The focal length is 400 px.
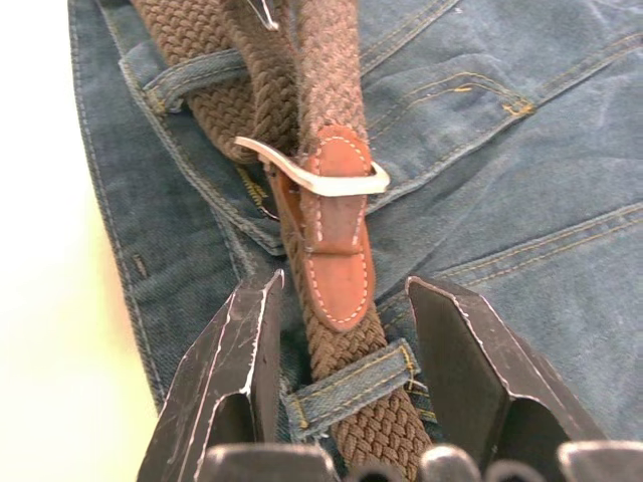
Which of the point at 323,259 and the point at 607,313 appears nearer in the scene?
the point at 323,259

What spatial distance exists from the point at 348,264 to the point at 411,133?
95 mm

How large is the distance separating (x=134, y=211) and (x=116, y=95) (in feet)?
0.201

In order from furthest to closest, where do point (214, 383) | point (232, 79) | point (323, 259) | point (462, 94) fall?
point (462, 94) → point (232, 79) → point (323, 259) → point (214, 383)

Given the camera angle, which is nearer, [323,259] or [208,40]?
[323,259]

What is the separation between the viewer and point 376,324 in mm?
141

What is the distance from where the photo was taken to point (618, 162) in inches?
8.70

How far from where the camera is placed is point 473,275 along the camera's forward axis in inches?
6.93

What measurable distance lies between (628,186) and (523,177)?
6.5 centimetres

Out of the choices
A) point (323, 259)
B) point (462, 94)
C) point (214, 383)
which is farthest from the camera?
point (462, 94)

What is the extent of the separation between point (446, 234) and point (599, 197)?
0.098 metres

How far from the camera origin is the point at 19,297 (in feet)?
0.471

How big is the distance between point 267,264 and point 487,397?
0.108m

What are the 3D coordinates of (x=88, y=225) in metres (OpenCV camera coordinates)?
(-0.094, -0.006, 0.158)

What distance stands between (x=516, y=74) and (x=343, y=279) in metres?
0.183

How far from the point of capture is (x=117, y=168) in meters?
0.169

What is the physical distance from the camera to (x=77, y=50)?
18.8 centimetres

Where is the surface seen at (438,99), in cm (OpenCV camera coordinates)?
(6.1, -7.4, 20.9)

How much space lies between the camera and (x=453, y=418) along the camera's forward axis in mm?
75

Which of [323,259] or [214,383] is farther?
[323,259]

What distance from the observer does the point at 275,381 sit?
0.256 feet

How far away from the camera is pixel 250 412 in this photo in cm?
6.0

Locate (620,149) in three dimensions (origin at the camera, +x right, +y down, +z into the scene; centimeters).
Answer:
(17.1, -5.2, 22.5)
